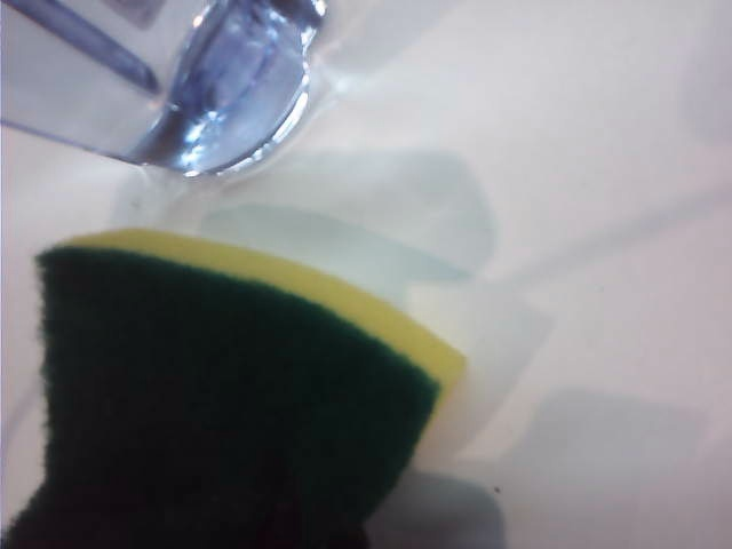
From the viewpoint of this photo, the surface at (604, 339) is 8.8 cm away.
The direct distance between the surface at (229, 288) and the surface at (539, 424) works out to 5.8 cm.
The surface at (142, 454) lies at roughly 8.9 cm from the camera.
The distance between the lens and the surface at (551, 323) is 9.1 cm.
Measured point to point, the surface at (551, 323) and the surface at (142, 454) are 7.4 cm apart.
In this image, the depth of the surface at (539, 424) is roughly 9.1 cm.
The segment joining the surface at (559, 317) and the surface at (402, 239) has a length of 3.2 cm.
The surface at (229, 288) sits 8.7 cm from the camera.
